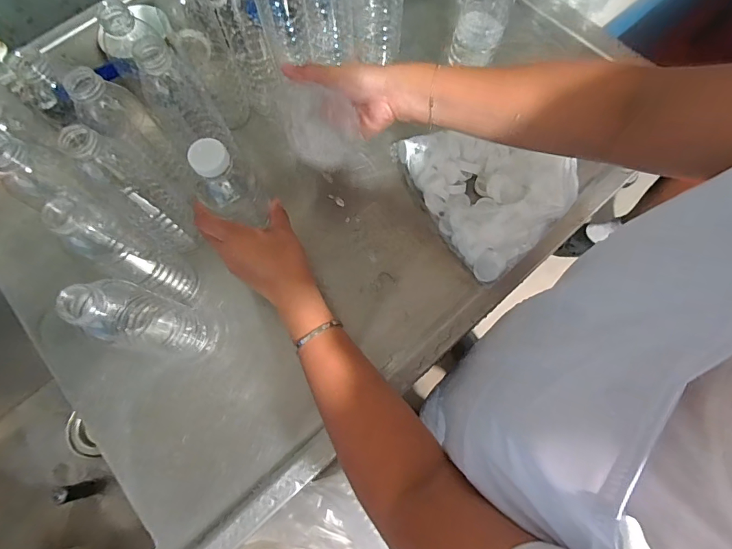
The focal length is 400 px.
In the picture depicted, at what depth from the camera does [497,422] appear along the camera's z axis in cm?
25.8

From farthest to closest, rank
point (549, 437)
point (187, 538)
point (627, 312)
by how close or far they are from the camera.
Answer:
point (187, 538)
point (627, 312)
point (549, 437)

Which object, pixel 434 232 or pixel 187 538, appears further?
pixel 434 232

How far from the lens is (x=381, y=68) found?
1.338 ft

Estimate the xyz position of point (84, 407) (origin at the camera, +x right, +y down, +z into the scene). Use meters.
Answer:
(-0.324, 0.153, 0.465)

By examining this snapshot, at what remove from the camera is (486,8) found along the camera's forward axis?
0.525 m

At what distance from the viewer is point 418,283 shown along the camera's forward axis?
0.517 m

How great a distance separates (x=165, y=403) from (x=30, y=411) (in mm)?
564

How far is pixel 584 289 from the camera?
0.946 feet

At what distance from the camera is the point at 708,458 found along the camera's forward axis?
15.9cm

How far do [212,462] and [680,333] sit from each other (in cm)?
45.1

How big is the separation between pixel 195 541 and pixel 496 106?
0.537 metres

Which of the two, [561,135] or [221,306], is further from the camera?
[221,306]

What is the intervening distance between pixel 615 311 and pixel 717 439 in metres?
0.092

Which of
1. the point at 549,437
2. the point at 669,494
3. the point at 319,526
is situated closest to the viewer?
the point at 669,494

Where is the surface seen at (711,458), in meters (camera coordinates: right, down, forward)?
(0.135, 0.072, 0.158)

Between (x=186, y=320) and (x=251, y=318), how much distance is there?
0.077 meters

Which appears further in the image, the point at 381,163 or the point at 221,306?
the point at 381,163

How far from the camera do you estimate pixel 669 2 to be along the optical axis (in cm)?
77.2

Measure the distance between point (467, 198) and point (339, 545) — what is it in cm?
49.2

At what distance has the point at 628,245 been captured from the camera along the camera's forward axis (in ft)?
0.919

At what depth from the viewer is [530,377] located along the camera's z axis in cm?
26.3

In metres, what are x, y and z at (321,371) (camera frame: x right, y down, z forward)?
(-0.040, 0.087, 0.361)
